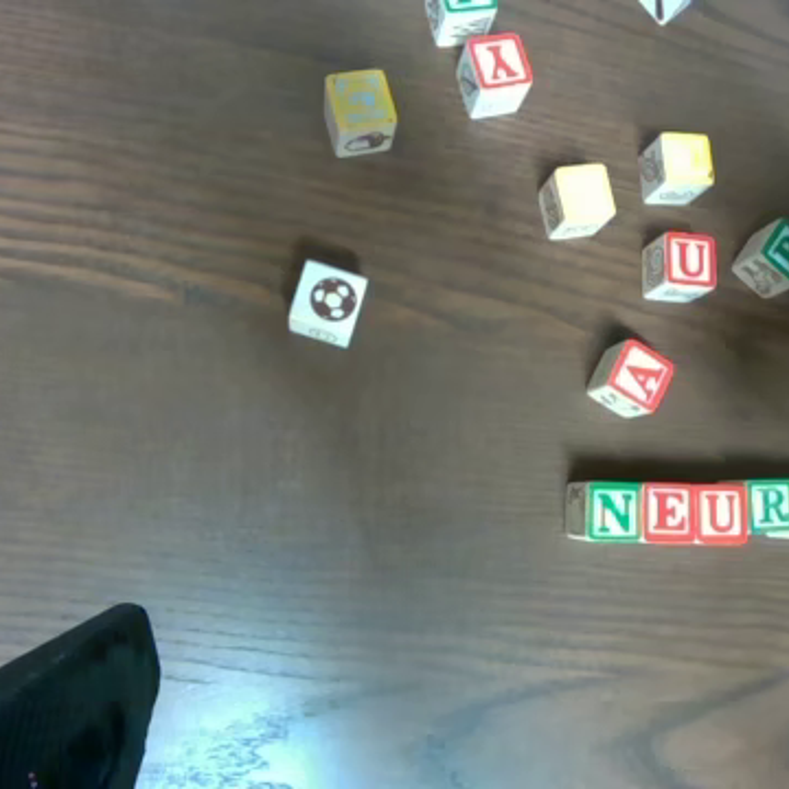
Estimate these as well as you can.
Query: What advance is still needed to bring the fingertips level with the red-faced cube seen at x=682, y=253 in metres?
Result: 0.313 meters or so.
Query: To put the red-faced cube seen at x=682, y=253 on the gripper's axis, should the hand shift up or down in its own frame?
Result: In gripper coordinates, the vertical direction toward the red-faced cube seen at x=682, y=253 is down.
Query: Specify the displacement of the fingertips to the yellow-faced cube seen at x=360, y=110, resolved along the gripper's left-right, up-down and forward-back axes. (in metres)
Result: Shift 0.063 meters to the left, 0.044 meters up and 0.311 meters forward.
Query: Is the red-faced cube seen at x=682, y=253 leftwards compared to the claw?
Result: No
